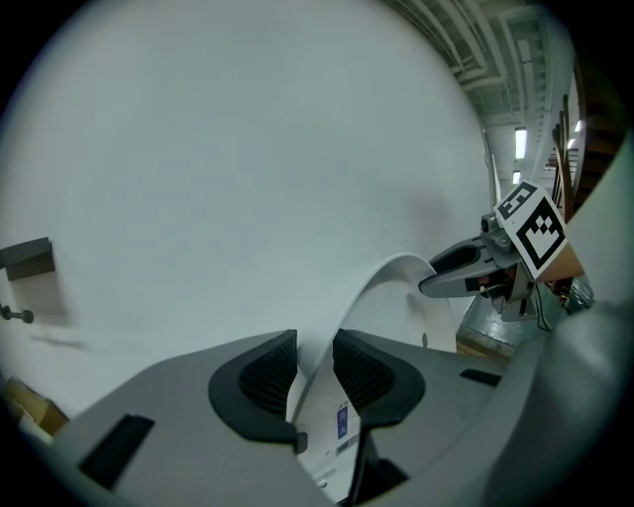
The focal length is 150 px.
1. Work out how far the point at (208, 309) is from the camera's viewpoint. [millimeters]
About 153 mm.
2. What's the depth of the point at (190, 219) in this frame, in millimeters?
About 133 mm.
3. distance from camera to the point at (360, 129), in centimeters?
About 20.5 cm.
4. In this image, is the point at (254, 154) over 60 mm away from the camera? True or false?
True.
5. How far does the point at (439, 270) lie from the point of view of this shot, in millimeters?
About 197 mm.
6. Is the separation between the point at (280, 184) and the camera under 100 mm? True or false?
False.
